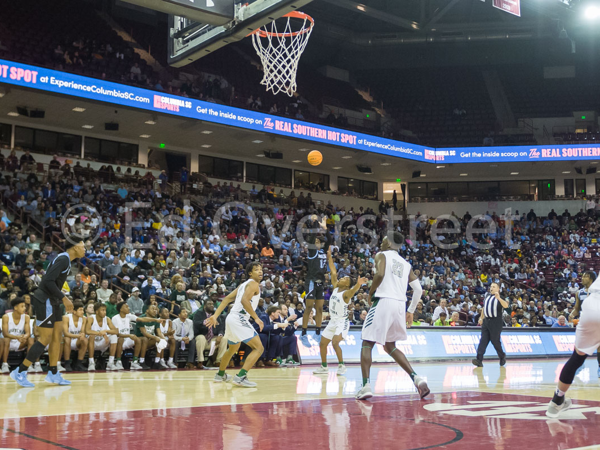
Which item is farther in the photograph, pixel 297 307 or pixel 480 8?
pixel 480 8

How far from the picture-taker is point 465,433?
506 cm

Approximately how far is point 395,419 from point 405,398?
1.92m

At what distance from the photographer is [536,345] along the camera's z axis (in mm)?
19221

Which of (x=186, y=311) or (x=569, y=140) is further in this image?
(x=569, y=140)

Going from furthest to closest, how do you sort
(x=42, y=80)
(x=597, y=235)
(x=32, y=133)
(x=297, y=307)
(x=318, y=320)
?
(x=597, y=235) > (x=32, y=133) > (x=42, y=80) > (x=297, y=307) > (x=318, y=320)

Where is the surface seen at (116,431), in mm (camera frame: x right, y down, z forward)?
(-1467, 1657, 4947)

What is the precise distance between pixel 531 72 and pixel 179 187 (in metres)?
24.8

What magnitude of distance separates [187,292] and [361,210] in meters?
19.7

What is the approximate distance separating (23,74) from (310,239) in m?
13.0

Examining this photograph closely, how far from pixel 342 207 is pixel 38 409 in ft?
95.4

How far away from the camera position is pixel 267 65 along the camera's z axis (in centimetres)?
1819

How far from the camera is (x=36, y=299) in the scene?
28.1 feet

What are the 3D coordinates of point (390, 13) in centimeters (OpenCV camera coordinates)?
(516, -1203, 3539)

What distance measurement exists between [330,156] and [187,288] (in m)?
16.3

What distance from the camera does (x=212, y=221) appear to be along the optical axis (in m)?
24.6

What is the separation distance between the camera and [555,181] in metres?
38.6

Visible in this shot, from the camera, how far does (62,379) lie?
29.8ft

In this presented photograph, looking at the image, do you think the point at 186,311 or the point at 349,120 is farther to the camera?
the point at 349,120

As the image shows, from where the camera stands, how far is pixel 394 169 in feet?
118

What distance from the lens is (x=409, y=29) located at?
36820 millimetres

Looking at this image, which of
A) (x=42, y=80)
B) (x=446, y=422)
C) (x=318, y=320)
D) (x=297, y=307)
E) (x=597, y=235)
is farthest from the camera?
(x=597, y=235)

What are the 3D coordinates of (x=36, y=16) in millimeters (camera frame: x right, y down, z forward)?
(-10919, -8674, 25573)
